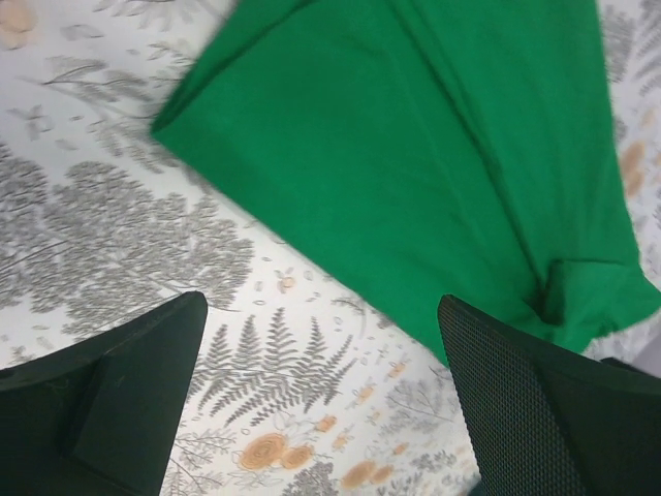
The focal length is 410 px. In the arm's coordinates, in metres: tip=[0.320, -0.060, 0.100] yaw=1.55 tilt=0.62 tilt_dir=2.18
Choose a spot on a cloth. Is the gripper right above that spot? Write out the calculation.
Cloth: pixel (423, 144)
Going straight down, the gripper lands at: (238, 214)
Error right in the image ≈ 0.118 m
Error up in the image ≈ 0.023 m
Image right, in the arm's axes = (cos(yaw), sin(yaw)) = (cos(1.55), sin(1.55)) = (0.021, 1.000)
Image up, in the arm's axes = (-sin(yaw), cos(yaw)) = (-1.000, 0.021)
Move = error right × image right + error up × image up = 0.118 × (0.021, 1.000) + 0.023 × (-1.000, 0.021) = (-0.021, 0.118) m
Goal = tip + move = (0.320, -0.060) + (-0.021, 0.118) = (0.299, 0.058) m
Distance to move = √((-0.021)² + 0.118²) = 0.120 m
Lined up (within 0.02 m)? 0.120 ≥ 0.02, so no
